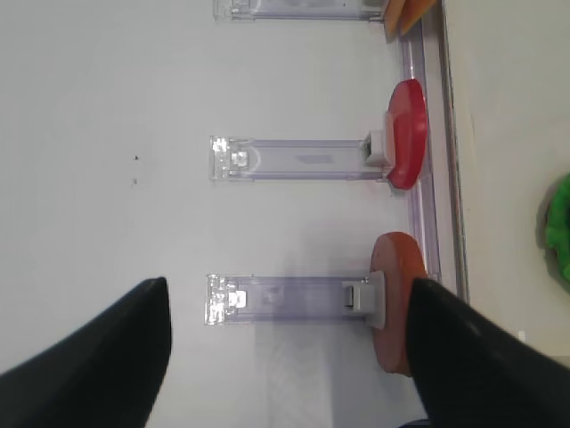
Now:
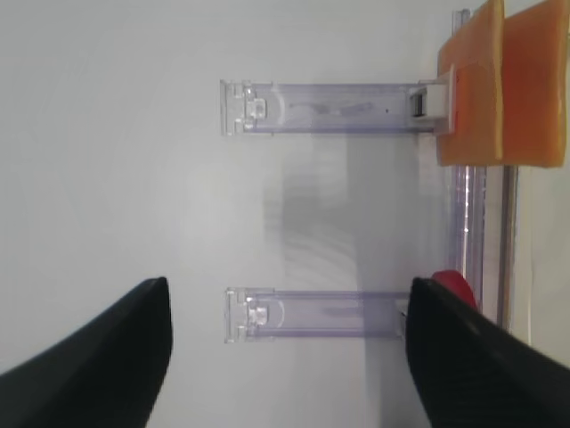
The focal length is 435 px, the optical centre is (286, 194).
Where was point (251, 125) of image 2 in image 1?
[235, 10]
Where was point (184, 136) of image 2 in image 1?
[180, 17]
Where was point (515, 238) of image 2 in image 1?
[452, 95]
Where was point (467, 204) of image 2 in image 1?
[411, 69]
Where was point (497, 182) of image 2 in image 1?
[433, 52]
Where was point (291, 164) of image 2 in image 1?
[267, 39]
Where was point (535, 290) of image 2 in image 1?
[475, 138]
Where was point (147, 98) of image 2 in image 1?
out of view
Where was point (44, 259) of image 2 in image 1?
[50, 110]
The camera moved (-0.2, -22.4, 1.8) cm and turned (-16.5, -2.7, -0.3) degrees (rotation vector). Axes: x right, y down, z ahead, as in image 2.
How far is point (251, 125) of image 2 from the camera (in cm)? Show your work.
Same point in image 1: (235, 10)
Lens distortion: small
Corrected for the turn = (235, 10) rotated by (16.5, 2.7, 0.3) degrees = (250, -162)
Shift in y = -162 - 125 = -287 px
Pixels from centre = -162 - 194 = -356 px
Depth = (focal length * move down - pixels from centre * move ahead) / shift = (435 * (-22.4) - (-356) * 1.8) / (-287) = (-9744 - (-640.8)) / (-287) = -9103.2 / (-287) = 31.7 cm
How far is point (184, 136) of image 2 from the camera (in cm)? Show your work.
Same point in image 1: (180, 17)
Lens distortion: small
Corrected for the turn = (180, 17) rotated by (16.5, 2.7, 0.3) degrees = (186, -151)
Shift in y = -151 - 136 = -287 px
Pixels from centre = -151 - 194 = -345 px
Depth = (focal length * move down - pixels from centre * move ahead) / shift = (435 * (-22.4) - (-345) * 1.8) / (-287) = (-9744 - (-621)) / (-287) = -9123 / (-287) = 31.8 cm
